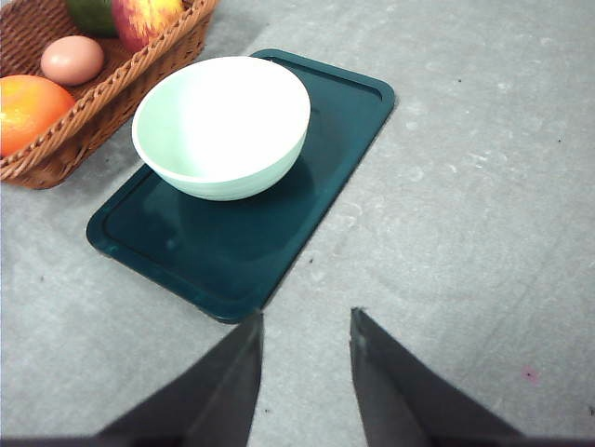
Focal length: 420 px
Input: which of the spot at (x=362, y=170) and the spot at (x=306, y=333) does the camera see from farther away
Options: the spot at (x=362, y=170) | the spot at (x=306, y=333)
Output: the spot at (x=362, y=170)
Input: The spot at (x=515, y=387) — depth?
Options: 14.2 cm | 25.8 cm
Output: 25.8 cm
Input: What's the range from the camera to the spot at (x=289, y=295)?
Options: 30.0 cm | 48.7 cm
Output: 30.0 cm
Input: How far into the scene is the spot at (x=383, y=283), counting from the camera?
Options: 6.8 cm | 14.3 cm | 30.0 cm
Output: 30.0 cm
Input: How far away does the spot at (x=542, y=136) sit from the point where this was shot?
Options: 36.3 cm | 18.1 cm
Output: 36.3 cm
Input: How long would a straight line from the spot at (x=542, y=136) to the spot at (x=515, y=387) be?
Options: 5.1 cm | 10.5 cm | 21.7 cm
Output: 21.7 cm
